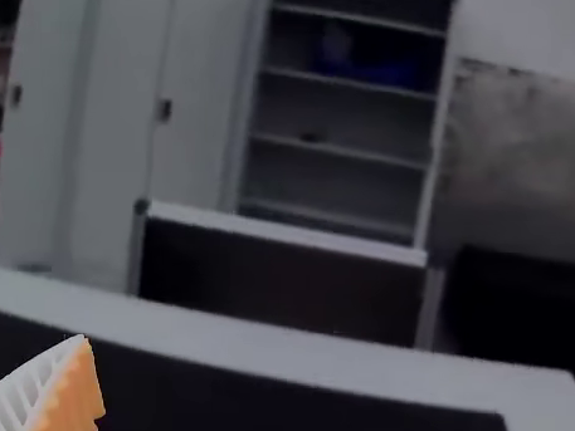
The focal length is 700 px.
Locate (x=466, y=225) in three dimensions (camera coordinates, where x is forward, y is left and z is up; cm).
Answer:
(399.0, -104.3, -5.5)

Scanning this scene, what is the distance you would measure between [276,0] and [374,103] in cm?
80.5

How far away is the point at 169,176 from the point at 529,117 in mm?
2081

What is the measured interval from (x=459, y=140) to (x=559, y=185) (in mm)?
659

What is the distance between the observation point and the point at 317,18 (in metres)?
3.730

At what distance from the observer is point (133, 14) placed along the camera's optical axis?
364.9 centimetres

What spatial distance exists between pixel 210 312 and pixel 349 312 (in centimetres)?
35.8

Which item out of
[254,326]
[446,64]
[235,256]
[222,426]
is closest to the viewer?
[222,426]

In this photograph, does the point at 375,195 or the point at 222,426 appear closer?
the point at 222,426

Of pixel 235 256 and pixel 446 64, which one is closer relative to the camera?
pixel 235 256

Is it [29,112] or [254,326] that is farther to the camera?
[29,112]

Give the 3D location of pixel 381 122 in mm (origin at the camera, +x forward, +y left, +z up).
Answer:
(3821, -519, 519)

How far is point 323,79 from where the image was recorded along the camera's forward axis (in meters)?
3.603

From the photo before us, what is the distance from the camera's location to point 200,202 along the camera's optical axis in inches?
145.03

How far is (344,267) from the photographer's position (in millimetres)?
1695

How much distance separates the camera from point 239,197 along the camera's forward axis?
374.6cm

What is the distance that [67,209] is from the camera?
3852mm

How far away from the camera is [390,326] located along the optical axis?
5.554ft

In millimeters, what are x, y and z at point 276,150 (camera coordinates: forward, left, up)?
(3916, 65, 368)

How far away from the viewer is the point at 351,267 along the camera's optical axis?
169.1 centimetres

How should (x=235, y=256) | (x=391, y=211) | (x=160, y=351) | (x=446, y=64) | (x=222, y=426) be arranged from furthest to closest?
(x=391, y=211), (x=446, y=64), (x=235, y=256), (x=160, y=351), (x=222, y=426)

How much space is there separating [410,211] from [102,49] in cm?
197.8

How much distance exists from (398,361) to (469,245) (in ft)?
9.829
